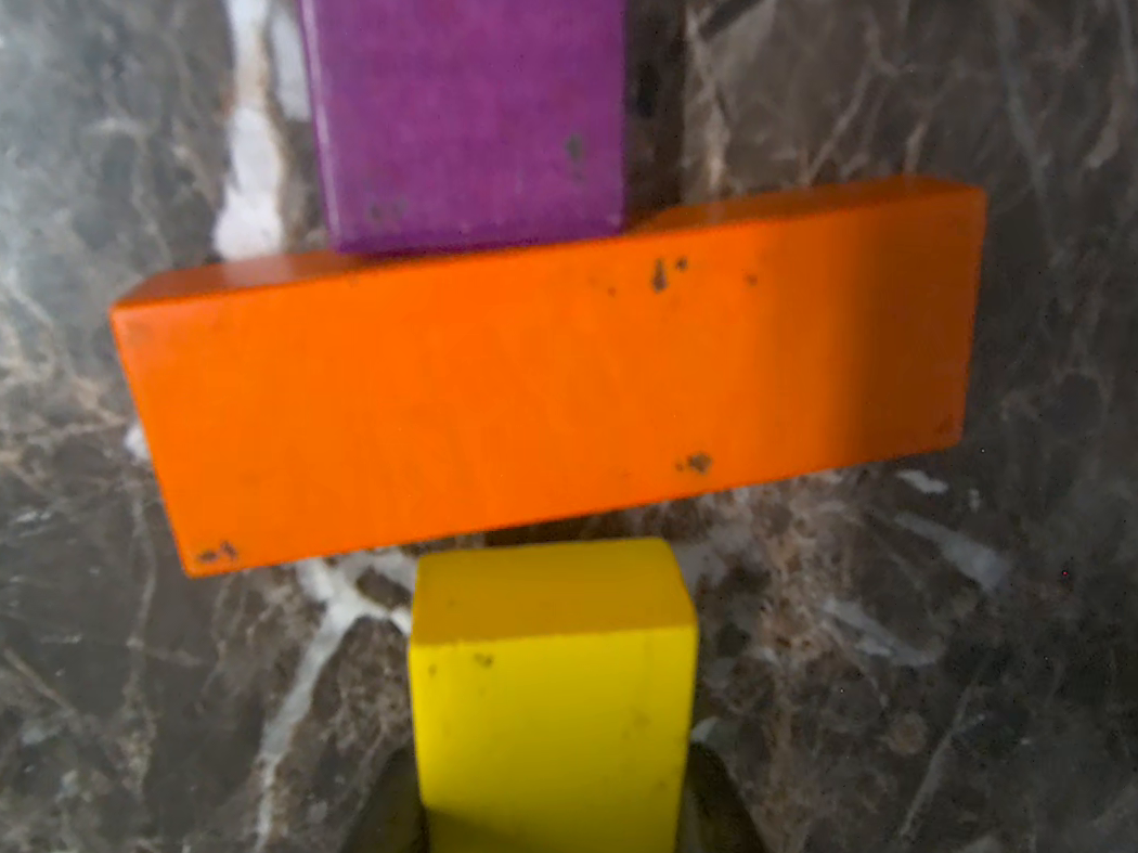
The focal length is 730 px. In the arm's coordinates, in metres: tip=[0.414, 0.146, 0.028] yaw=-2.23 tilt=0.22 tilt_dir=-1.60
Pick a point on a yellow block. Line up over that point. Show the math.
Yellow block: at (552, 687)
Spot straight below the gripper: (544, 783)
Offset right in the picture ≈ -0.001 m
Offset up in the picture ≈ 0.024 m
Picture right, in the arm's axes = (cos(yaw), sin(yaw)) = (cos(-2.23), sin(-2.23)) = (-0.612, -0.790)
Picture up, in the arm's axes = (-sin(yaw), cos(yaw)) = (0.790, -0.612)
Move = offset right × picture right + offset up × picture up = -0.001 × (-0.612, -0.790) + 0.024 × (0.790, -0.612) = (0.020, -0.014) m
Goal = tip + move = (0.414, 0.146) + (0.020, -0.014) = (0.434, 0.132) m
Length of the move = √(0.020² + (-0.014)²) = 0.024 m
Lined up before the move (within 0.02 m)? 0.024 ≥ 0.02, so no
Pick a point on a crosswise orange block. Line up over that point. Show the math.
Crosswise orange block: at (546, 373)
Spot straight below the gripper: (544, 783)
Offset right in the picture ≈ 0.000 m
Offset up in the picture ≈ 0.054 m
Picture right, in the arm's axes = (cos(yaw), sin(yaw)) = (cos(-2.23), sin(-2.23)) = (-0.612, -0.790)
Picture up, in the arm's axes = (-sin(yaw), cos(yaw)) = (0.790, -0.612)
Move = offset right × picture right + offset up × picture up = 0.000 × (-0.612, -0.790) + 0.054 × (0.790, -0.612) = (0.043, -0.033) m
Goal = tip + move = (0.414, 0.146) + (0.043, -0.033) = (0.457, 0.113) m
Length of the move = √(0.043² + (-0.033)²) = 0.054 m
Lined up before the move (within 0.02 m)? 0.054 ≥ 0.02, so no
